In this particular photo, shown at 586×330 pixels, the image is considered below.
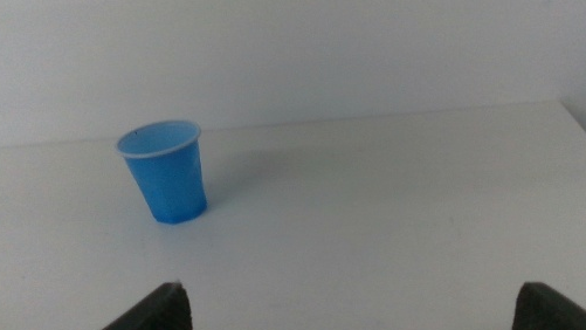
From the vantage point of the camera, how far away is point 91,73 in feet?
2.10

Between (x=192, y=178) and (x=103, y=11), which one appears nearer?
(x=192, y=178)

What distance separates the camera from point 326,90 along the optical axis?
2.068 ft

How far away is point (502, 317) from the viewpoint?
12.70 inches

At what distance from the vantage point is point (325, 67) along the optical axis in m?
0.62

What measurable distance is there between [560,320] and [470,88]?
55.5cm

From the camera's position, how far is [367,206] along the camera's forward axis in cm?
46.0

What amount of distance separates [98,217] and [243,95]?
222 mm

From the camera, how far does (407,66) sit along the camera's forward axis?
1.995ft

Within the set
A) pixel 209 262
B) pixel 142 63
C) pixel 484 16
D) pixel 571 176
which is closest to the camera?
pixel 209 262

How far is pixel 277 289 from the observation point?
0.38m

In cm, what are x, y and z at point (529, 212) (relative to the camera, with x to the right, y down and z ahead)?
(19.0, 3.8, 41.8)

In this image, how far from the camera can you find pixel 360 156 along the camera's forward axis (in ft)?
1.81

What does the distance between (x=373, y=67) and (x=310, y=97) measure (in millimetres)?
83

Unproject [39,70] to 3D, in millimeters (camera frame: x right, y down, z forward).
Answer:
(-299, -111, 645)

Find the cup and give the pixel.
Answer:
(166, 173)

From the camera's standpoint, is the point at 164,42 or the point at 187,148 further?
the point at 164,42

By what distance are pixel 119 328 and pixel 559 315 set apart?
0.262 ft
